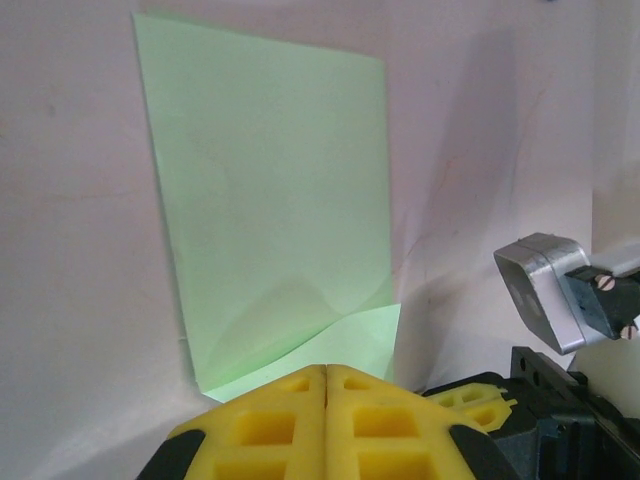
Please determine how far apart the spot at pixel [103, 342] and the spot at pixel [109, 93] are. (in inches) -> 2.4 in
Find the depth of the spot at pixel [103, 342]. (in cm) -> 9.5 cm
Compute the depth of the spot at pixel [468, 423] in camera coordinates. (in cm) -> 6.5 cm
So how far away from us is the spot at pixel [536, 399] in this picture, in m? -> 0.159 m
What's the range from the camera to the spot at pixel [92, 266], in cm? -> 9.3 cm
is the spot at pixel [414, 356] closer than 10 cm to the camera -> nope
